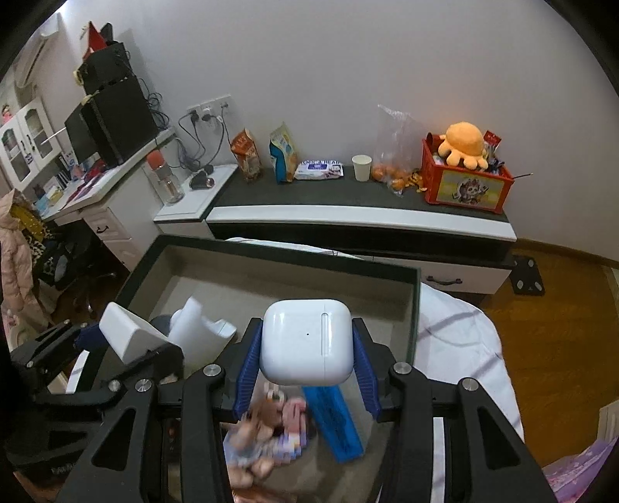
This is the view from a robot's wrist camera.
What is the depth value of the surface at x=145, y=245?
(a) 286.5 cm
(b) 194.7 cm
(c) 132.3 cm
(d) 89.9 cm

d

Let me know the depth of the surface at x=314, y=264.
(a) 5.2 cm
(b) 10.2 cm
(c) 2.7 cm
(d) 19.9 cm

d

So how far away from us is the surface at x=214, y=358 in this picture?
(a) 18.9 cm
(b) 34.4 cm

a

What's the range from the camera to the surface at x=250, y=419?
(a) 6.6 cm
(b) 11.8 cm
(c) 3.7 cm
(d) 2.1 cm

b

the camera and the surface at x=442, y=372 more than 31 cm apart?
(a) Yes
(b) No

b

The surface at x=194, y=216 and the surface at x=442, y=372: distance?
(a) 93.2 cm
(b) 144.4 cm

a

